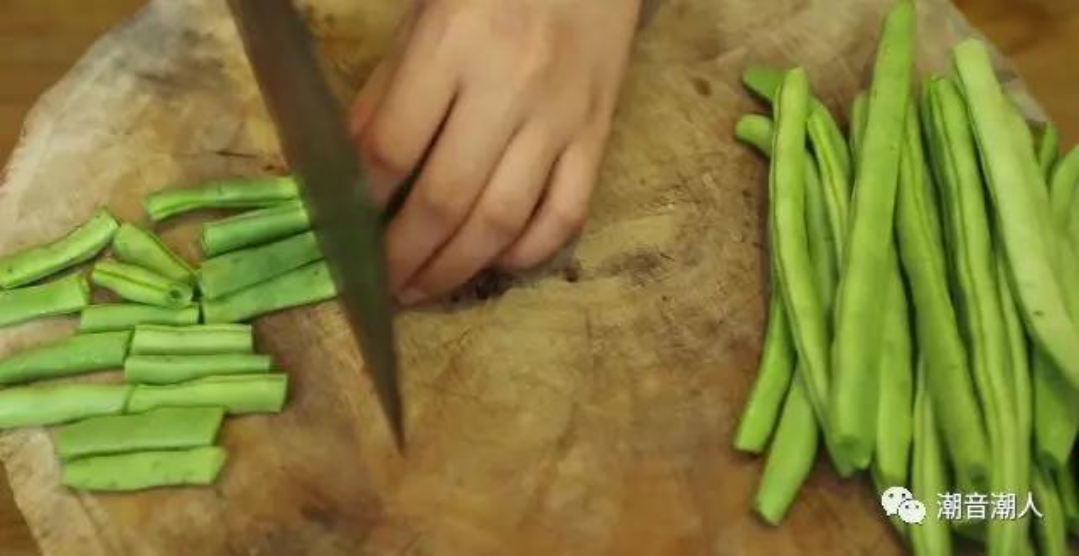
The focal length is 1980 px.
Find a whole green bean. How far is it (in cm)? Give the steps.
Location: (939, 315)
Endpoints: (909, 113), (973, 487)
Span in pixels = √((973 - 909)² + (487 - 113)²) = 379 px
True span ≈ 14.0 cm
Depth = focal length · true span / span in pixels = 1980 · 14.0 / 379 = 73.1 cm
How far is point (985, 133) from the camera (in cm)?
76.9
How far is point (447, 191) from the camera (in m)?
0.74
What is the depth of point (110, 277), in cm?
76.1
